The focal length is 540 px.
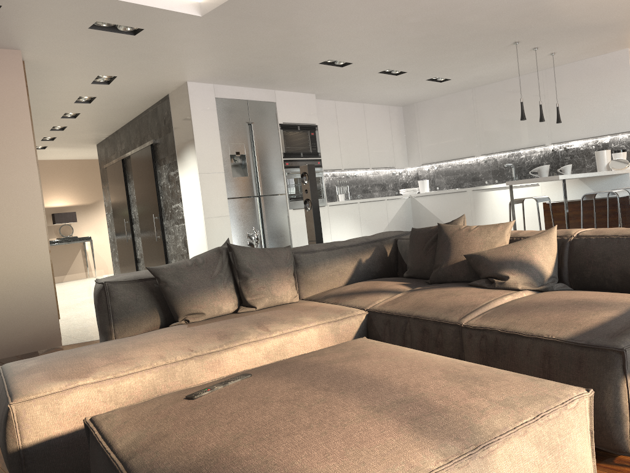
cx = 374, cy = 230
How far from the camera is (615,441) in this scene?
176 cm

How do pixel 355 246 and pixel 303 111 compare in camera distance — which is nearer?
pixel 355 246

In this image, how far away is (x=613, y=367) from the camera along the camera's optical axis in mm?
1740

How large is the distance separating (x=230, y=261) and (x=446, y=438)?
2.05 metres

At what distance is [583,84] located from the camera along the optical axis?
7.14m

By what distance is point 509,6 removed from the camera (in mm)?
4715

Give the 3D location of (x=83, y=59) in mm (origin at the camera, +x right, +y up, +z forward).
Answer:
(-2636, 1557, 4913)

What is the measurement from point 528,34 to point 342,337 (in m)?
4.32

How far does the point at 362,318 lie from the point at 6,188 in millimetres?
3468

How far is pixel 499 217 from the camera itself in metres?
7.80

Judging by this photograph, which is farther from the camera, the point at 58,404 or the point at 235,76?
the point at 235,76

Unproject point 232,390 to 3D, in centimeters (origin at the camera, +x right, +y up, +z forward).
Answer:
(-41, -46, 157)

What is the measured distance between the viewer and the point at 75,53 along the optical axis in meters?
4.74

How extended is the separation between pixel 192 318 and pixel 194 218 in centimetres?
386

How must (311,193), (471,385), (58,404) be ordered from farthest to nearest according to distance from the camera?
(311,193) > (58,404) > (471,385)

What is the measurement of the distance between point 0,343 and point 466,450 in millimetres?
4558

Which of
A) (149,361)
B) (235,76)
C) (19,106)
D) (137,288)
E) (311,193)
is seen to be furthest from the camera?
(235,76)

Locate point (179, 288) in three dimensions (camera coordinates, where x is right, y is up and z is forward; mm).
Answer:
(-988, -291, 2747)

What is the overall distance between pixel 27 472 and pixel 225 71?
470 cm

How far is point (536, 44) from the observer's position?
6.07 m

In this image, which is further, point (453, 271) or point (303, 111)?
point (303, 111)

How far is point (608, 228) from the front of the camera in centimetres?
269

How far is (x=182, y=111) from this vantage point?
627 cm
